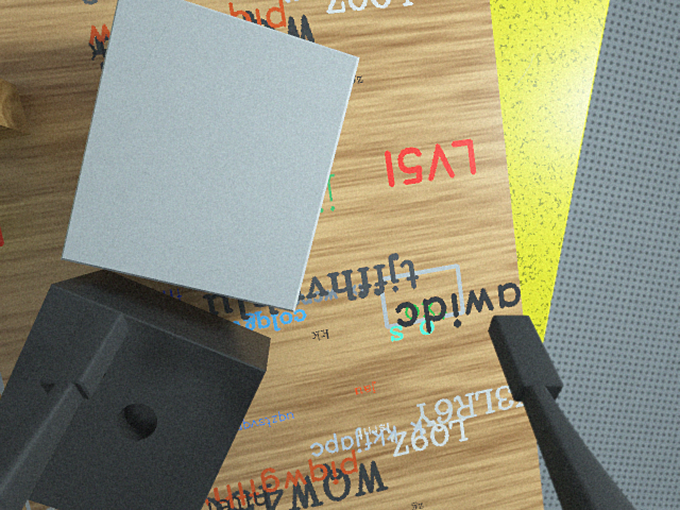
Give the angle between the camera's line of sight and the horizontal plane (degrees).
approx. 81 deg
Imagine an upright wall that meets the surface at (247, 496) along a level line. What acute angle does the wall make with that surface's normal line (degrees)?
approx. 0 deg
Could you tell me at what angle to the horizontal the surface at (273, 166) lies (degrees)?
approx. 0 deg
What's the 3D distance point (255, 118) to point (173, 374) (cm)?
approx. 9 centimeters
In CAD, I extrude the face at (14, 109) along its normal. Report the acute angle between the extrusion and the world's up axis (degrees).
approx. 90 deg
